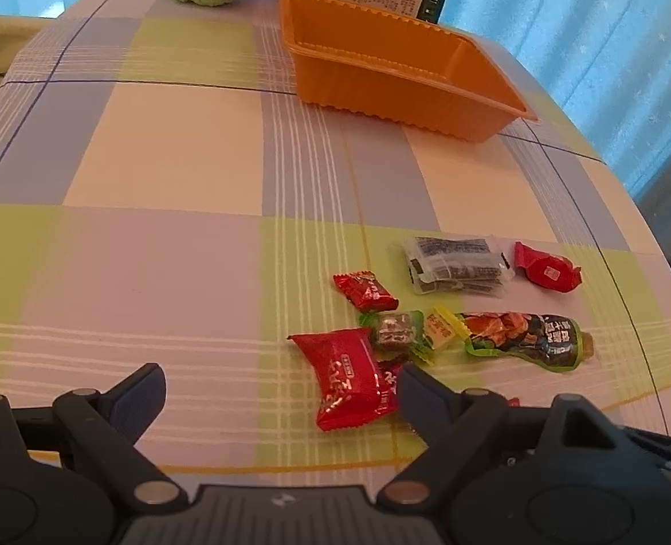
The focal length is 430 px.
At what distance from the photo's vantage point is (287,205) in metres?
0.314

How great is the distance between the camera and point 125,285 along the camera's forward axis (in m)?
0.237

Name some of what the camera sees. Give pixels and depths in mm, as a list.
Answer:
- green-wrapped brown sweet [397, 336]: 249 mm
- large red packet [342, 382]: 210 mm
- long green-edged pouch [529, 342]: 277 mm
- orange tray [408, 93]: 372 mm
- small red candy [364, 290]: 265 mm
- table [156, 179]: 293 mm

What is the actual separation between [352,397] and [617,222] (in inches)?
18.01

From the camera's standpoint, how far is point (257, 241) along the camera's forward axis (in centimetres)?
28.6

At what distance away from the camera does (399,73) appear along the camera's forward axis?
347mm

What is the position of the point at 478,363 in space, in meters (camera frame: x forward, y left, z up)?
(0.278, -0.098, -0.061)

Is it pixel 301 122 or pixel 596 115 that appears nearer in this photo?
pixel 301 122

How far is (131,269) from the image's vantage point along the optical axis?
0.800 ft

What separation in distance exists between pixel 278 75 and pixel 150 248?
264mm

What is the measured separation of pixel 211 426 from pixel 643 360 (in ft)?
1.273

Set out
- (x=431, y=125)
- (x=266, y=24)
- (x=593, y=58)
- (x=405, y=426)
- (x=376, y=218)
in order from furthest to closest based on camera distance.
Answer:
(x=593, y=58)
(x=266, y=24)
(x=431, y=125)
(x=376, y=218)
(x=405, y=426)

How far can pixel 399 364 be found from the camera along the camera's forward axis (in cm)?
24.8

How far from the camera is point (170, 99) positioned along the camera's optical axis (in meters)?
0.353

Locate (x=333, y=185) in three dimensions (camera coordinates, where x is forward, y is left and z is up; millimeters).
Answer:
(341, 1, 69)

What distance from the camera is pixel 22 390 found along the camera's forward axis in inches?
7.04

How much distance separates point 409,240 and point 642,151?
3.277 ft

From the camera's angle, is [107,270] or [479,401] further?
[107,270]
